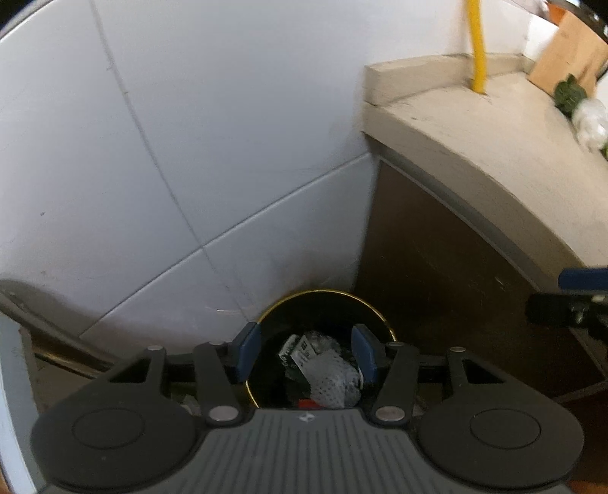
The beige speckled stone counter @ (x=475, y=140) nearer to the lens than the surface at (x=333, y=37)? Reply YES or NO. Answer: NO.
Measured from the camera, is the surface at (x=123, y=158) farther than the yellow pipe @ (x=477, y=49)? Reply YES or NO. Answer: NO.
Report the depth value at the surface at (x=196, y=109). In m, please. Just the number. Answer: 0.161
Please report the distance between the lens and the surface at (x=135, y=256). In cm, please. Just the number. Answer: 20.9
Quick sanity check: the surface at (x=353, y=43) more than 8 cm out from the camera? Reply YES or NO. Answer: YES.
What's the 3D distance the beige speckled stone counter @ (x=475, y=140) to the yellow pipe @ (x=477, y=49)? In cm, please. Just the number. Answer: 17.3
